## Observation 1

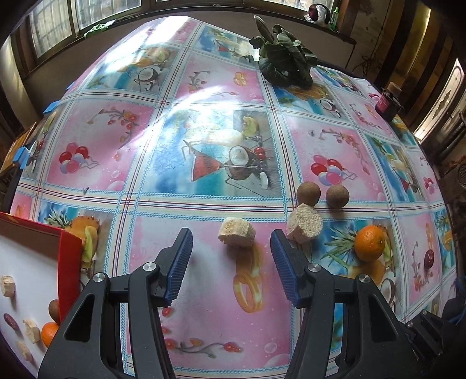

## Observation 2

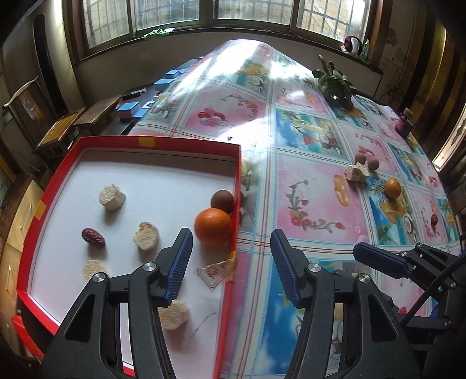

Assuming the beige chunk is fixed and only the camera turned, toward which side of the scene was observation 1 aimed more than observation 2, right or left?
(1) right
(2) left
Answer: (2) left
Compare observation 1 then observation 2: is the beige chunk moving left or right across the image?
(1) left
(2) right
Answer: (1) left
